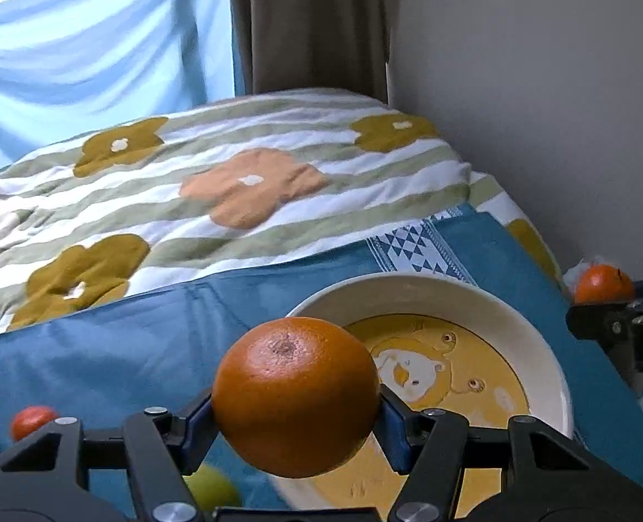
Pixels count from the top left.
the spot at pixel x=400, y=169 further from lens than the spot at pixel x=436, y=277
Yes.
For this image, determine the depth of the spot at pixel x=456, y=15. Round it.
93 cm.
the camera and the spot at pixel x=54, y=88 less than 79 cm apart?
No.
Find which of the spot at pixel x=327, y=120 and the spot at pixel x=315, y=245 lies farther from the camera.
The spot at pixel x=327, y=120.
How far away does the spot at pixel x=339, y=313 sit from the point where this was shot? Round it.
29 cm.
